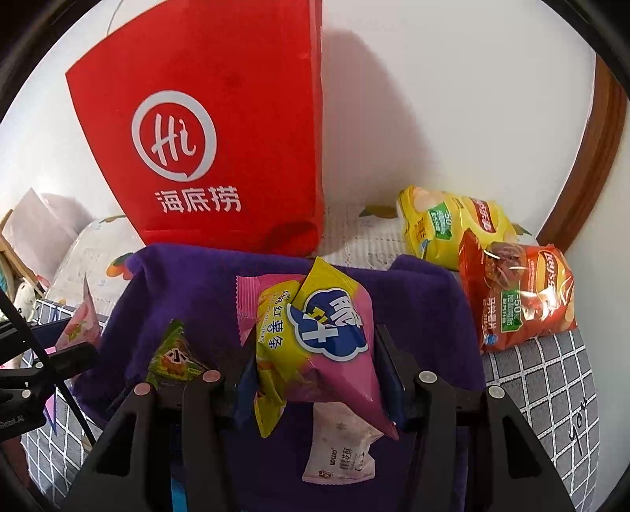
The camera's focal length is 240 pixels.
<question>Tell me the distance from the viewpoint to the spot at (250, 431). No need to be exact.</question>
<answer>151 millimeters</answer>
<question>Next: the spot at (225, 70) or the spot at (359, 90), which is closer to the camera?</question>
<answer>the spot at (225, 70)</answer>
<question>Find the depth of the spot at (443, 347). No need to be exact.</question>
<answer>175 millimeters</answer>
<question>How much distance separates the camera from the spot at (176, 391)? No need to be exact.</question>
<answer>68 millimeters</answer>
